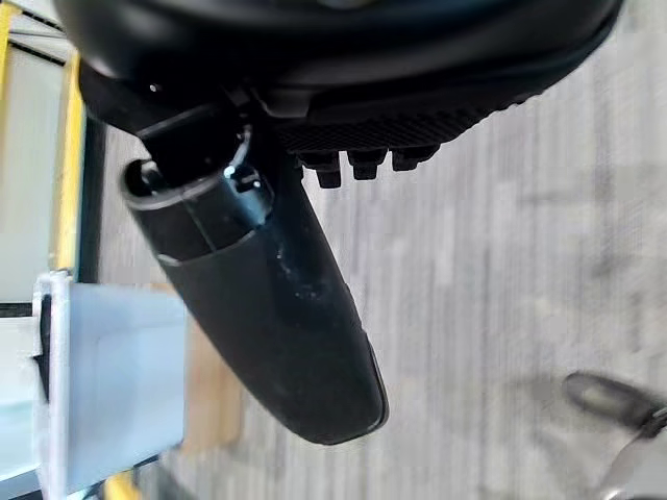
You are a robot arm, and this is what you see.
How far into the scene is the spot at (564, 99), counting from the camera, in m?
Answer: Approximately 0.550m.
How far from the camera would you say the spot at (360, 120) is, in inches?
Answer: Approximately 2.5in.
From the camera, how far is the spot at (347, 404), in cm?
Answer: Approximately 9.3cm.
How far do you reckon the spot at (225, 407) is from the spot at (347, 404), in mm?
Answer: Approximately 1074mm.
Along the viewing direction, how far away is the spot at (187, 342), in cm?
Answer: Approximately 97.2cm.
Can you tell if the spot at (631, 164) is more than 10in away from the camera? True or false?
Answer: True.
